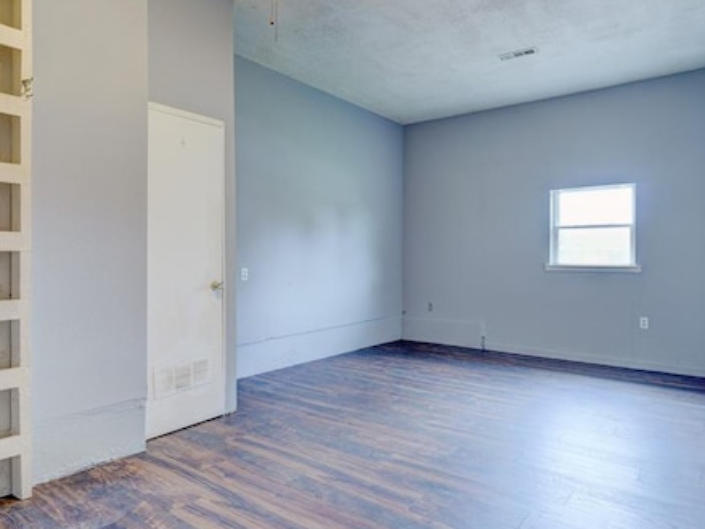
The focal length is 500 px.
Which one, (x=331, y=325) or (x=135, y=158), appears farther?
(x=331, y=325)

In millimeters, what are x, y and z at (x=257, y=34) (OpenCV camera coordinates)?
(-779, -1913, 4210)

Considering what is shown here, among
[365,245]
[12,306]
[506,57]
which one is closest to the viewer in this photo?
[12,306]

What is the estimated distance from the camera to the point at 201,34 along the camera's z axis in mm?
3543

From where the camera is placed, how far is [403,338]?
273 inches

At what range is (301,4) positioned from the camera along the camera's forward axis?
11.9 ft

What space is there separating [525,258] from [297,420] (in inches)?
136

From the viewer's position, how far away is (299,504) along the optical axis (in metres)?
2.47

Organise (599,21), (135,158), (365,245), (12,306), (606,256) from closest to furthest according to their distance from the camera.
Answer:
(12,306), (135,158), (599,21), (606,256), (365,245)

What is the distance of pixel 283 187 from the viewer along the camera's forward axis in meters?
5.23

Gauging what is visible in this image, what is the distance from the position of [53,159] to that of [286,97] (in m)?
2.88

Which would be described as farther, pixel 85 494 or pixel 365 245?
pixel 365 245

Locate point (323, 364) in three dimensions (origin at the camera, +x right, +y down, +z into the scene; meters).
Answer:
(-0.30, 1.06, 5.45)

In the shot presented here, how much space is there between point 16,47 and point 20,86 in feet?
0.58

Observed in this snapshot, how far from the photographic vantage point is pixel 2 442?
251 centimetres

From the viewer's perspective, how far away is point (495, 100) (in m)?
5.72

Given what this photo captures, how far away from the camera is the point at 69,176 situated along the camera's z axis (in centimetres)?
278

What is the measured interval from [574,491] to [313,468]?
138 centimetres

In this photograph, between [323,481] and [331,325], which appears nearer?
[323,481]

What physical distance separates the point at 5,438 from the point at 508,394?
341 cm

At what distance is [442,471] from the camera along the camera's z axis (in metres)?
2.78

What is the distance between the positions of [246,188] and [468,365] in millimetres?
2913

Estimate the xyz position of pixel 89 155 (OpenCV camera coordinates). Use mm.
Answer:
(-1438, -603, 2859)
